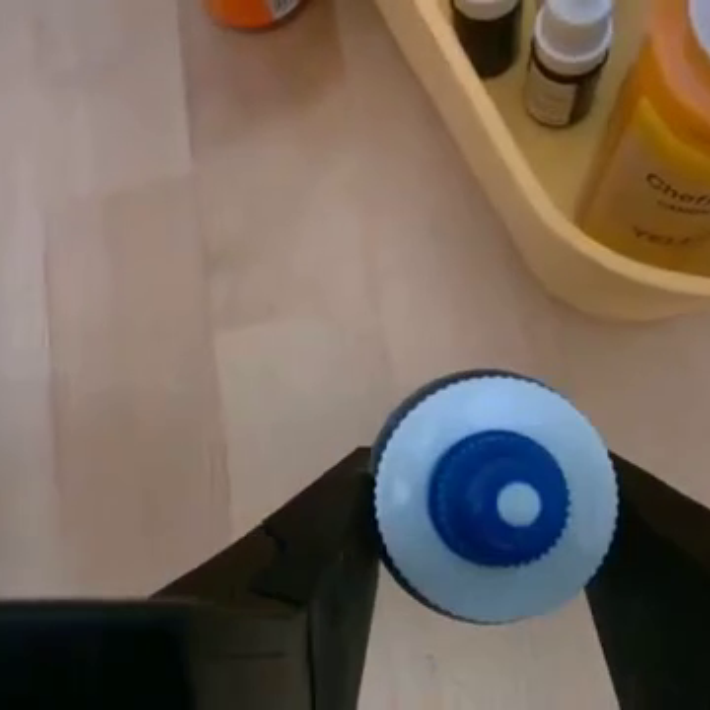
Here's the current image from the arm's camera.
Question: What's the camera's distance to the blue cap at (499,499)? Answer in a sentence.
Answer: In this image, the depth of the blue cap at (499,499) is roughly 0.067 m.

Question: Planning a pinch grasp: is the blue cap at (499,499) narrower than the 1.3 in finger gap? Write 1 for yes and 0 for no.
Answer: 1

